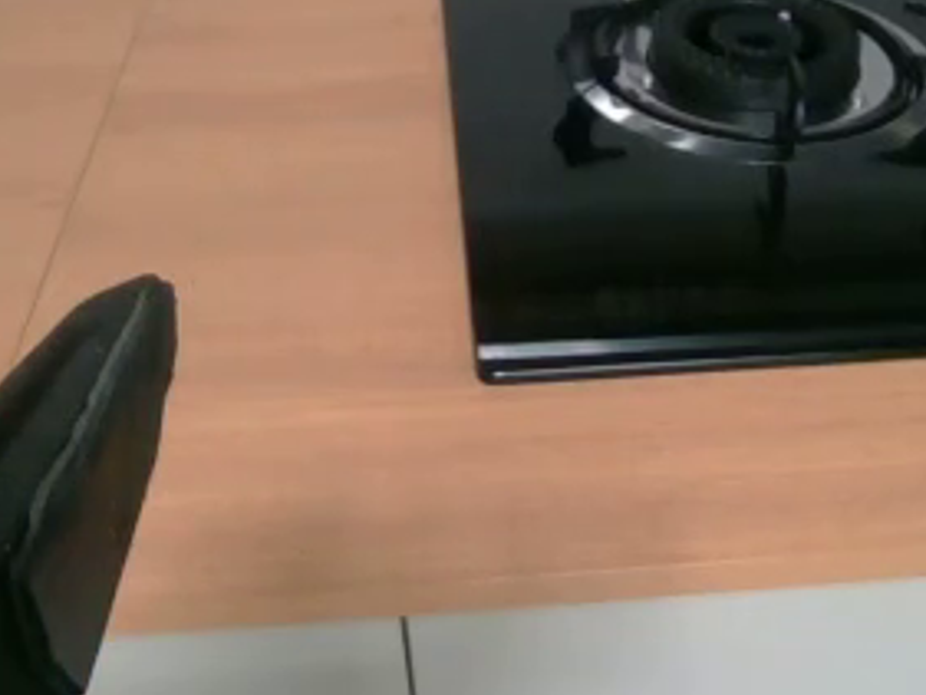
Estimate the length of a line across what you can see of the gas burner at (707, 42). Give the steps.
Physical span ≈ 22.2 cm
Endpoints: (561, 42), (921, 42)
Span in pixels = 921 - 561 = 360 px
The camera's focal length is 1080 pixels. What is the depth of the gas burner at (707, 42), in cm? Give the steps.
Depth = focal length × physical span / span in pixels = 1080 × 22.2 / 360 = 66.6 cm
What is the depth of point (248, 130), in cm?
60.3
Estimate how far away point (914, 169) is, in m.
0.576
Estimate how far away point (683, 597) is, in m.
0.427
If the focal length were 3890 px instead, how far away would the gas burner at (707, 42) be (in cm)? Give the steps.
Depth = focal length × physical span / span in pixels = 3890 × 22.2 / 360 = 239.9 cm
